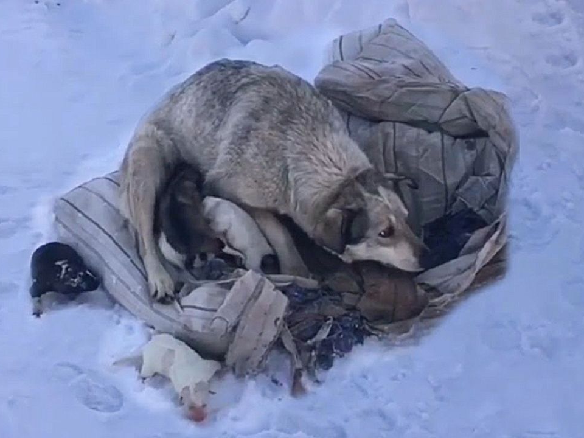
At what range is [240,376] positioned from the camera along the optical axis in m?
4.68

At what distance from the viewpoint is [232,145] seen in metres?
5.28

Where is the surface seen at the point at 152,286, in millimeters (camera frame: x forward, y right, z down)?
(4935, -577, 278)

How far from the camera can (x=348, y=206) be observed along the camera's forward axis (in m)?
4.92

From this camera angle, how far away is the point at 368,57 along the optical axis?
240 inches

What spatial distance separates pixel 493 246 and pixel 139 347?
1.56 meters

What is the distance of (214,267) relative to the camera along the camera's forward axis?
503 cm

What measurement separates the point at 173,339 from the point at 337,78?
172 centimetres

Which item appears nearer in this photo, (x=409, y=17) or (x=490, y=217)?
(x=490, y=217)

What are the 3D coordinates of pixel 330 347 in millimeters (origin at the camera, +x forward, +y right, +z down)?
(4750, 154, 510)

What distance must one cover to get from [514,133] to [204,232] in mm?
1513

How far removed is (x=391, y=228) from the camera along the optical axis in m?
4.86

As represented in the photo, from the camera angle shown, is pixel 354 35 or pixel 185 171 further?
pixel 354 35

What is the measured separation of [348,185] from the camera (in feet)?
16.3

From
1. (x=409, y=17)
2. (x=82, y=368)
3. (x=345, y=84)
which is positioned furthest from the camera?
(x=409, y=17)

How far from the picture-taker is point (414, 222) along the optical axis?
5338 mm

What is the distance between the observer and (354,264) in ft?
16.4

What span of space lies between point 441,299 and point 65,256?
1.61 meters

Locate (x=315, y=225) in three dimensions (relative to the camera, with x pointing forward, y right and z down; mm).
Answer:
(5070, 100, 27)

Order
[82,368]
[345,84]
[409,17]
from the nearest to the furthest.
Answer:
[82,368], [345,84], [409,17]

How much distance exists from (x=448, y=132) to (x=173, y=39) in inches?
82.6

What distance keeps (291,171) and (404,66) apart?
1.07m

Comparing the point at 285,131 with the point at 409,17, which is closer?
the point at 285,131
